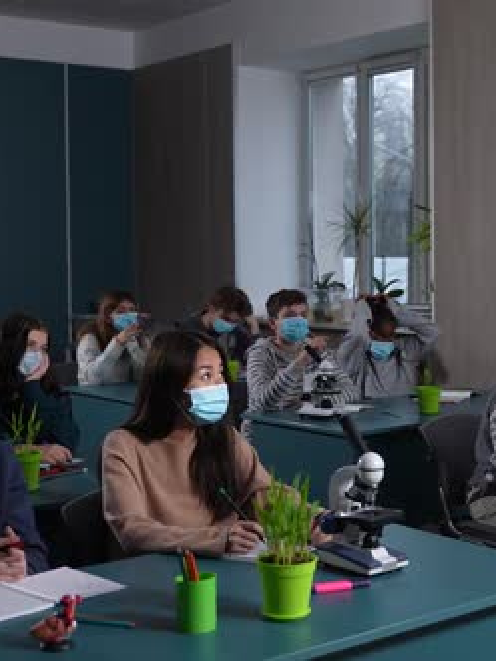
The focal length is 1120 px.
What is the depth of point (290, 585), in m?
1.816
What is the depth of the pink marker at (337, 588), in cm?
198.7
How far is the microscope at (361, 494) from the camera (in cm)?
211.1
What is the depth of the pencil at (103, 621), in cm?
180.1
